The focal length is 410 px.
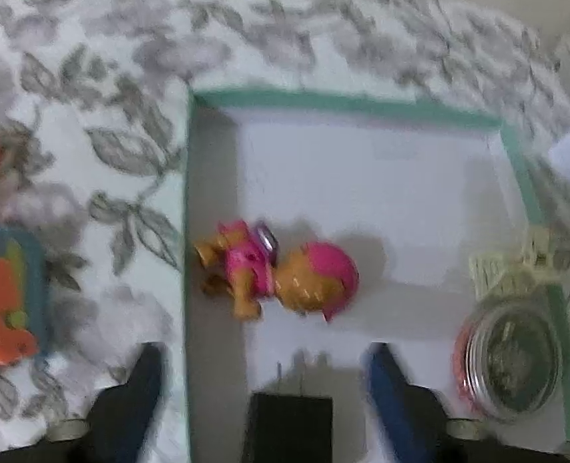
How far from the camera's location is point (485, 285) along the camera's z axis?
229mm

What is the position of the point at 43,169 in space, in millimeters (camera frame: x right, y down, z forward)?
(-149, -40, 220)

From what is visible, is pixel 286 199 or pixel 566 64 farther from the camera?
pixel 566 64

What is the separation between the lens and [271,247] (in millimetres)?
194

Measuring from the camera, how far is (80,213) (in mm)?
214

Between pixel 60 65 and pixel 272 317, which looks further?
pixel 60 65

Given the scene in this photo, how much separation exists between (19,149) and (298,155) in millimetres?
182

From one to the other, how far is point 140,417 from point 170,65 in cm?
24.9

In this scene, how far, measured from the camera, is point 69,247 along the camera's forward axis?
20.5cm

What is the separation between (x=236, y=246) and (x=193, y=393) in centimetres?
7.6

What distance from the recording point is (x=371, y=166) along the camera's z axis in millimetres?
258

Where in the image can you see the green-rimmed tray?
[189,255]

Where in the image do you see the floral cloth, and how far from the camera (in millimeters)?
(105, 69), 256 millimeters

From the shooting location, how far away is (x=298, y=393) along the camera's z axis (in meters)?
0.196

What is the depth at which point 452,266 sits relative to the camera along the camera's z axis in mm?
240

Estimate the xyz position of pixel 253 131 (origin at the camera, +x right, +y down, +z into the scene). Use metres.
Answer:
(-0.019, -0.063, 0.252)

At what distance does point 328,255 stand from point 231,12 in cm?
23.0

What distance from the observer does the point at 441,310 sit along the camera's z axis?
0.746ft

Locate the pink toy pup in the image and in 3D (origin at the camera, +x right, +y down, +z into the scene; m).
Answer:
(281, 271), at (-0.002, 0.019, 0.191)

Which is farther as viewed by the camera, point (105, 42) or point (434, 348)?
point (105, 42)

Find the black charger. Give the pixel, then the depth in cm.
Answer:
[286,446], 15.9 cm
